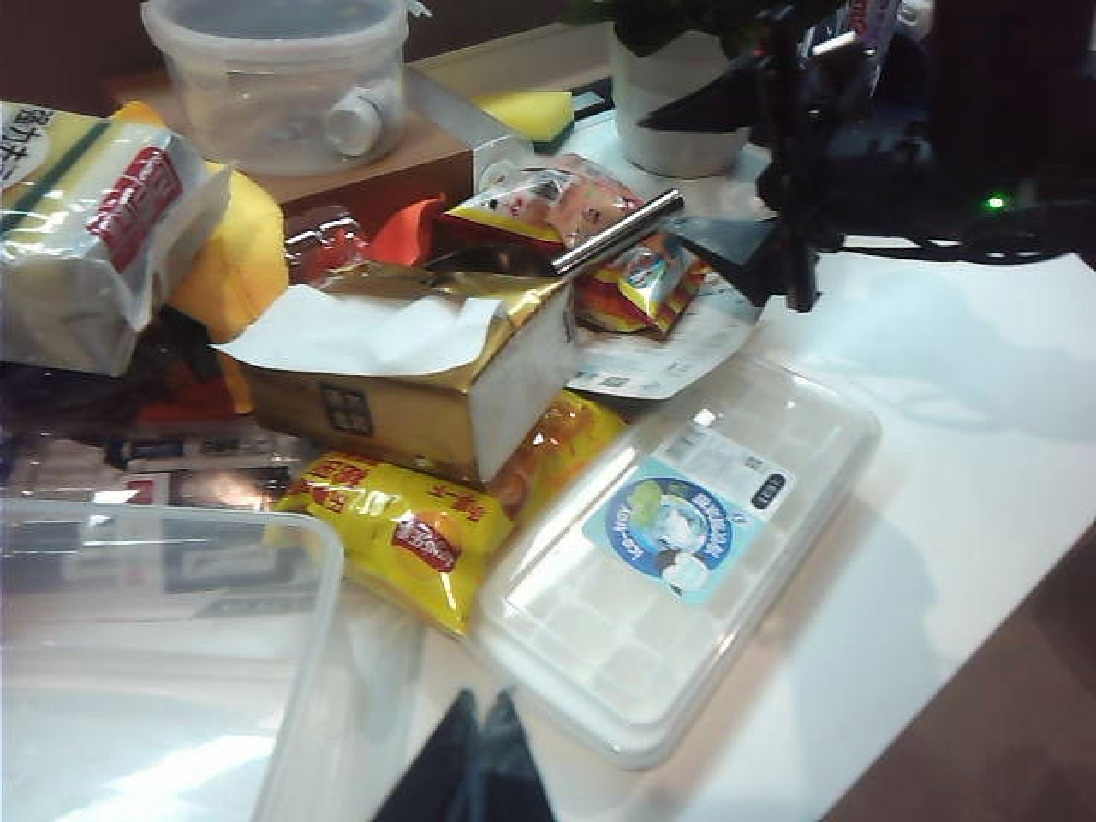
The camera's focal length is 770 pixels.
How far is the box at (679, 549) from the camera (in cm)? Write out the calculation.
Real span ≈ 11.3 cm
Endpoints: (577, 478), (766, 610)
Span in the image = √((766 − 577)² + (610 − 478)²) = 231 px
Distance = focal length × real span ÷ span in the image = 770 × 11.3 ÷ 231 = 37.7 cm
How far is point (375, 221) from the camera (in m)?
0.523
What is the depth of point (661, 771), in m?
0.336
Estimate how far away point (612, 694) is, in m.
0.326
